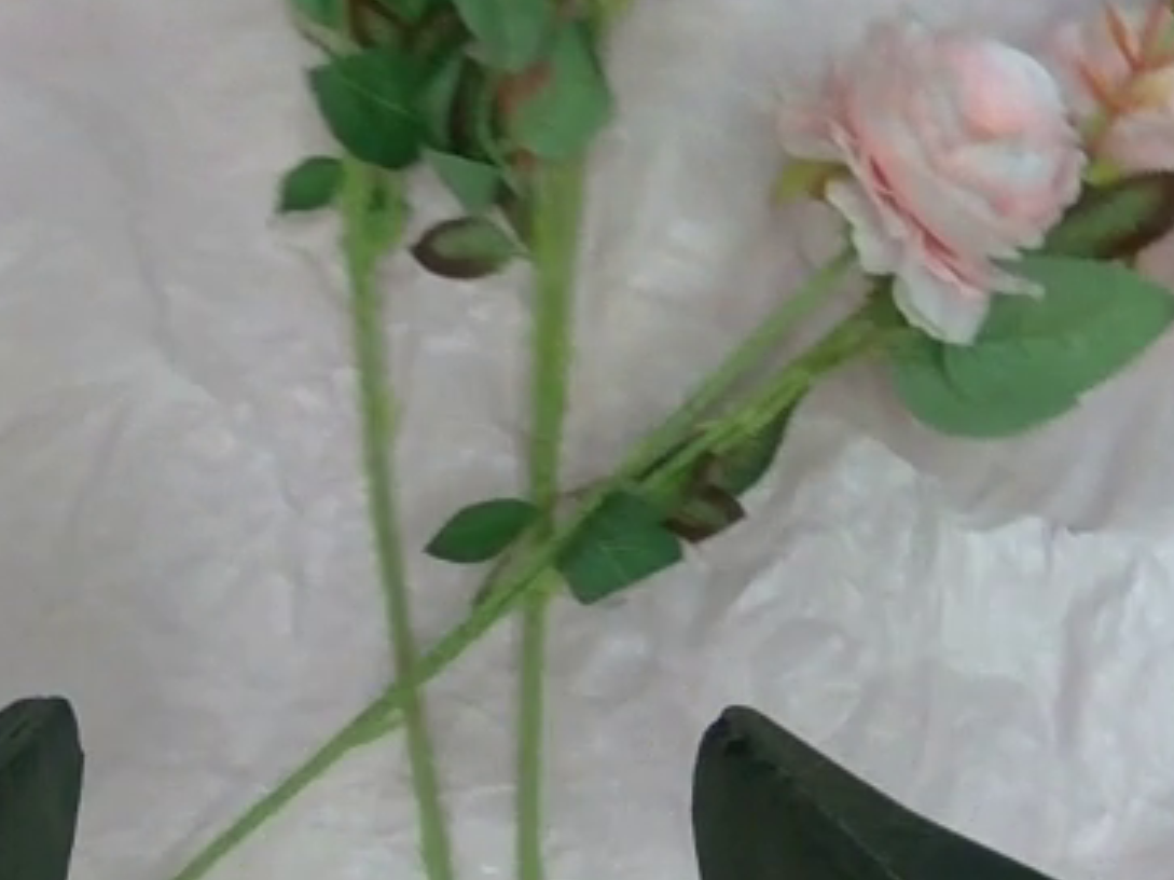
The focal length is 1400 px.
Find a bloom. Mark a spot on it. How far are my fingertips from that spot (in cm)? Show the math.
Where the fingertips would meet: at (375, 740), depth: about 14.9 cm
Bloom: at (939, 131), depth: about 29.8 cm
Forward = object depth - fingertip depth = 29.8 - 14.9 = 14.9 cm
Right of the fingertips: about 11.8 cm
Down from the fingertips: about -11.2 cm
Distance = sqrt(forward^2 + right^2 + down^2) = sqrt(14.9^2 + 11.8^2 + (-11.2)^2) = 22.1 cm
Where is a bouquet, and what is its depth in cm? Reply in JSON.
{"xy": [1007, 179], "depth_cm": 29.9}
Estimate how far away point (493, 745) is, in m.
0.386
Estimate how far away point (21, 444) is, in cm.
41.0
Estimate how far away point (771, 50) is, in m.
0.391
